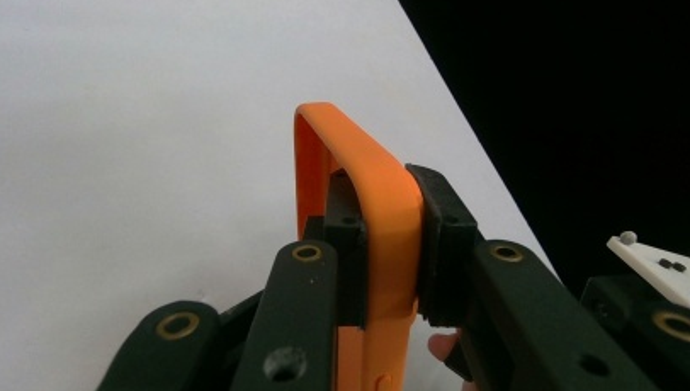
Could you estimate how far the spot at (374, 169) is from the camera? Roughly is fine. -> ~0.09 meters
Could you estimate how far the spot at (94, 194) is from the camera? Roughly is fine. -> ~0.17 meters
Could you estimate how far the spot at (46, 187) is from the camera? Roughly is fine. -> ~0.16 meters
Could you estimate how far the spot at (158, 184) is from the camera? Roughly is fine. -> ~0.19 meters
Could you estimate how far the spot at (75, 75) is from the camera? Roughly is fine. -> ~0.19 meters
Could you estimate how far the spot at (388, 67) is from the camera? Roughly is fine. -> ~0.40 meters
